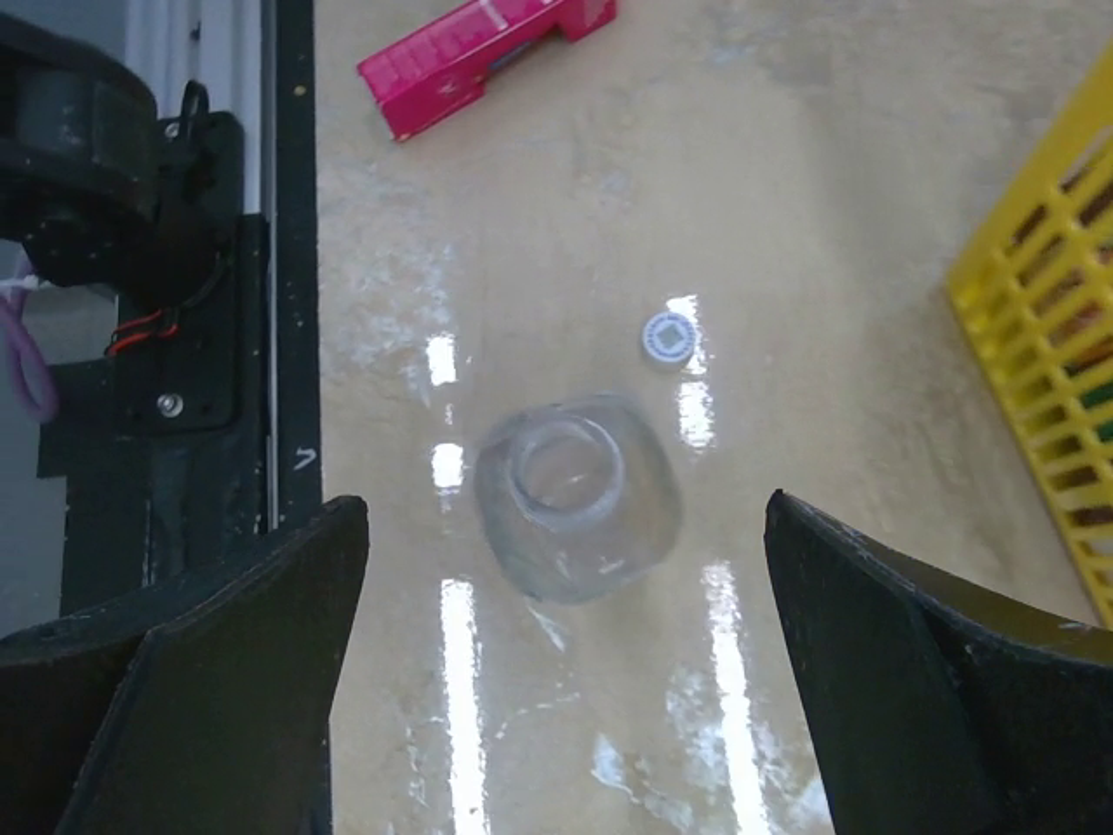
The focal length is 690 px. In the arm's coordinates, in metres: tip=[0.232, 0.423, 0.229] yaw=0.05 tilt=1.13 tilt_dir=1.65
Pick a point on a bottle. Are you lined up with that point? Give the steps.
Bottle: pixel (578, 496)
Going straight down, the gripper lands at: (571, 525)
Error right in the picture ≈ 0.001 m
Error up in the picture ≈ 0.008 m
Picture right, in the arm's axes = (cos(yaw), sin(yaw)) = (cos(0.05), sin(0.05)) = (0.999, 0.050)
Picture up, in the arm's axes = (-sin(yaw), cos(yaw)) = (-0.050, 0.999)
Move = error right * picture right + error up * picture up = 0.001 * (0.999, 0.050) + 0.008 * (-0.050, 0.999) = (0.001, 0.008) m
New position = tip + move = (0.232, 0.423) + (0.001, 0.008) = (0.233, 0.431) m
Distance to move = sqrt(0.001^2 + 0.008^2) = 0.008 m
Lined up (within 0.02 m)? 0.008 < 0.02, so yes
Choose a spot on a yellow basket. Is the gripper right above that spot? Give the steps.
Yellow basket: pixel (1030, 282)
Going straight down, the gripper lands at: (571, 525)
Error right in the picture ≈ 0.193 m
Error up in the picture ≈ 0.114 m
Picture right, in the arm's axes = (cos(yaw), sin(yaw)) = (cos(0.05), sin(0.05)) = (0.999, 0.050)
Picture up, in the arm's axes = (-sin(yaw), cos(yaw)) = (-0.050, 0.999)
Move = error right * picture right + error up * picture up = 0.193 * (0.999, 0.050) + 0.114 * (-0.050, 0.999) = (0.187, 0.124) m
New position = tip + move = (0.232, 0.423) + (0.187, 0.124) = (0.419, 0.547) m
Distance to move = sqrt(0.187^2 + 0.124^2) = 0.224 m
Lined up (within 0.02 m)? 0.224 >= 0.02, so no
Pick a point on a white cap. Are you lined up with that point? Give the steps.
White cap: pixel (666, 334)
Going straight down, the gripper lands at: (571, 525)
Error right in the picture ≈ 0.041 m
Error up in the picture ≈ 0.121 m
Picture right, in the arm's axes = (cos(yaw), sin(yaw)) = (cos(0.05), sin(0.05)) = (0.999, 0.050)
Picture up, in the arm's axes = (-sin(yaw), cos(yaw)) = (-0.050, 0.999)
Move = error right * picture right + error up * picture up = 0.041 * (0.999, 0.050) + 0.121 * (-0.050, 0.999) = (0.035, 0.123) m
New position = tip + move = (0.232, 0.423) + (0.035, 0.123) = (0.267, 0.546) m
Distance to move = sqrt(0.035^2 + 0.123^2) = 0.128 m
Lined up (within 0.02 m)? 0.128 >= 0.02, so no
